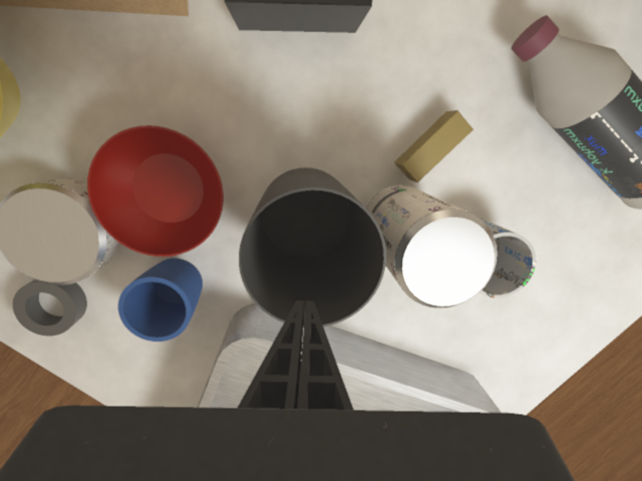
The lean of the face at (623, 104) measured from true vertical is 86°.
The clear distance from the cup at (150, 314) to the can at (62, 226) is 3.1 centimetres.
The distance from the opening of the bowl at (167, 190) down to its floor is 2.9 centimetres.
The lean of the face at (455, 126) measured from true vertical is 90°.
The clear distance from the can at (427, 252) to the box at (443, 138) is 0.5 centimetres.
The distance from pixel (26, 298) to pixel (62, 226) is 8.5 centimetres.
